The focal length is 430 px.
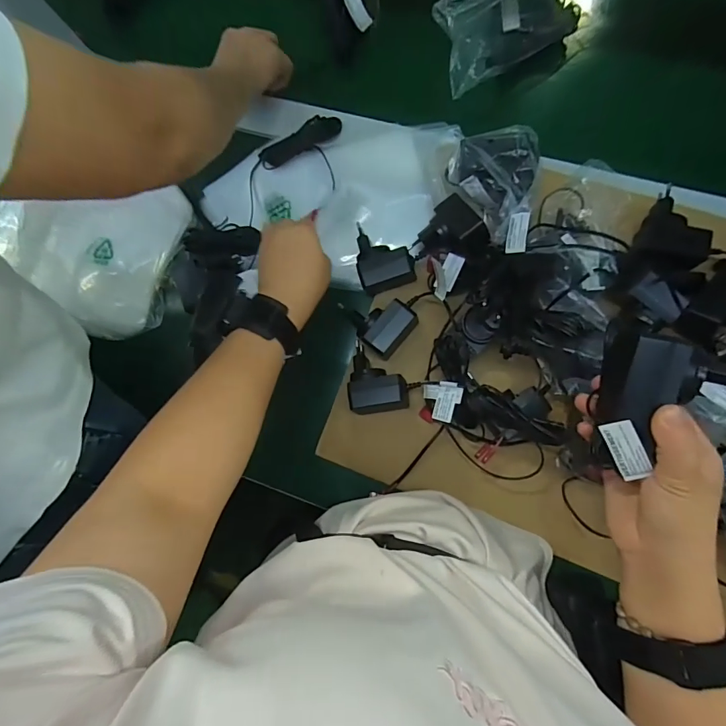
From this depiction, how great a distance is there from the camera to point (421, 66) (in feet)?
1.86

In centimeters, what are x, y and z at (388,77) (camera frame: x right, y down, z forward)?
(3.4, -37.7, 57.4)

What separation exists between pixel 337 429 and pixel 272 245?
8.32 inches

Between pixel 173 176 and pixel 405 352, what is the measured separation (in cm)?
28.1

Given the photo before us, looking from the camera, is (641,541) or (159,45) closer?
(641,541)

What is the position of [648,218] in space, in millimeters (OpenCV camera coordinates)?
(297, -149, 449)

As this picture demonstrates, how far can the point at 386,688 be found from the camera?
0.16 meters

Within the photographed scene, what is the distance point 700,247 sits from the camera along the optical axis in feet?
1.40

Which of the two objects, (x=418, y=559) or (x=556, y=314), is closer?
(x=418, y=559)

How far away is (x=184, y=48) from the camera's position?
648mm

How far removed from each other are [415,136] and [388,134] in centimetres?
3.4

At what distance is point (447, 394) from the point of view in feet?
1.44

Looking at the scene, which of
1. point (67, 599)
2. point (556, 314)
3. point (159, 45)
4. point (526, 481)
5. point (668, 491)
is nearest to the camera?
point (67, 599)

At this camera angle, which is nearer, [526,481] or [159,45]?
[526,481]

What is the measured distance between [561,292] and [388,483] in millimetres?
261

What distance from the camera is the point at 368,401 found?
445mm

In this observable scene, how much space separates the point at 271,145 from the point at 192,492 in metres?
0.42

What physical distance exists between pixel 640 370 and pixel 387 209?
1.083 ft

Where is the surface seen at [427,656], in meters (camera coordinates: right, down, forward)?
(0.026, 0.121, 0.178)

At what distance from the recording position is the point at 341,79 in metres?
0.58

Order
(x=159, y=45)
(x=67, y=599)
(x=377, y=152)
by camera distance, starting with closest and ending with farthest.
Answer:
1. (x=67, y=599)
2. (x=377, y=152)
3. (x=159, y=45)

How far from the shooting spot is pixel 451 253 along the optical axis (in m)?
0.48

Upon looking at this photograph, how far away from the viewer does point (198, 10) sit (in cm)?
64.4
